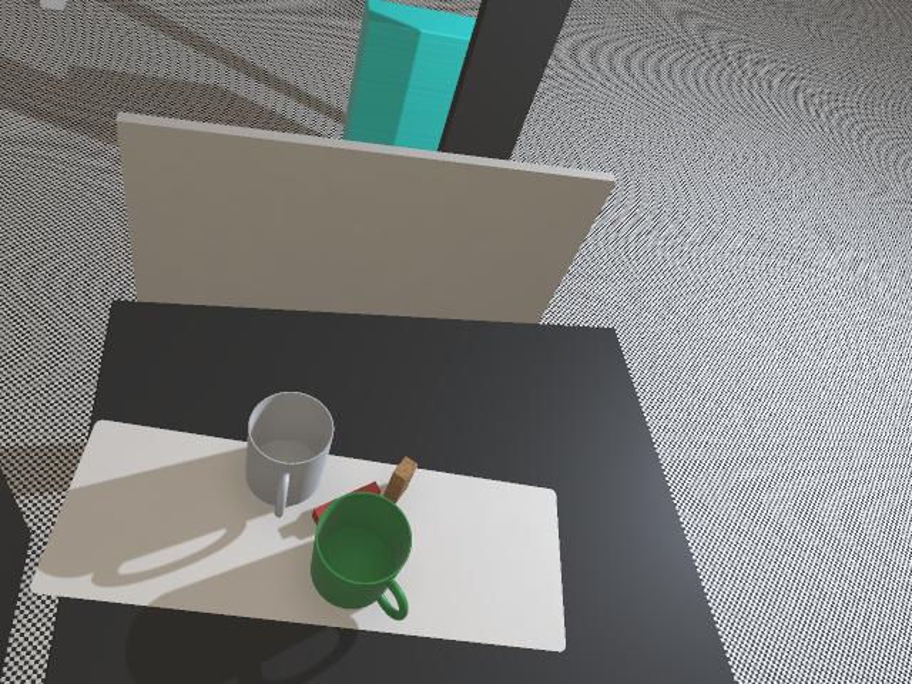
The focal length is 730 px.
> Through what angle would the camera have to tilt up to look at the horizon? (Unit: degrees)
49
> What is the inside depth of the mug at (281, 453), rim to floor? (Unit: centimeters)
10.2
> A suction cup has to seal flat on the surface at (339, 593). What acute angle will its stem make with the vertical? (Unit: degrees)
87
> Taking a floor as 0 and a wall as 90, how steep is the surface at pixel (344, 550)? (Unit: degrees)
0
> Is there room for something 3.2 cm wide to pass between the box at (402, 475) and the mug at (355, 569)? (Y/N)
Y
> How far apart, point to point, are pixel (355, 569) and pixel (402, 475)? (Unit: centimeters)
11.4
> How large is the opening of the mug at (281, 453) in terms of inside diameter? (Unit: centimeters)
8.7
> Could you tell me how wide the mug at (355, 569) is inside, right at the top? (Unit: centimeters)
9.6
